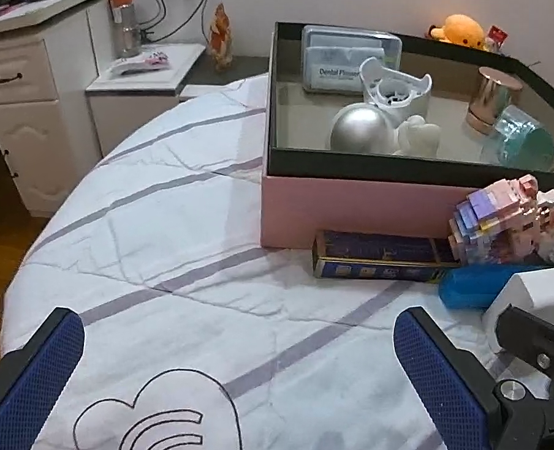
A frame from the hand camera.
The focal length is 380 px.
Q: What depth does the camera see the spot at pixel [366, 406] at?
a) 8.4 cm
b) 13.6 cm
A: b
Q: Which has the larger distance to the camera, the spot at pixel [250, 435] or the spot at pixel [239, 62]?
a) the spot at pixel [239, 62]
b) the spot at pixel [250, 435]
A: a
Q: Is it more than 10 cm from the camera to the spot at pixel [366, 35]?
a) Yes
b) No
A: a
Q: Which would the camera see as farther away: the spot at pixel [421, 63] or the spot at pixel [551, 190]?
a) the spot at pixel [551, 190]
b) the spot at pixel [421, 63]
A: b
Q: The spot at pixel [22, 229] — depth?
a) 433.8 cm
b) 222.5 cm
c) 845.7 cm
d) 114.1 cm
A: d
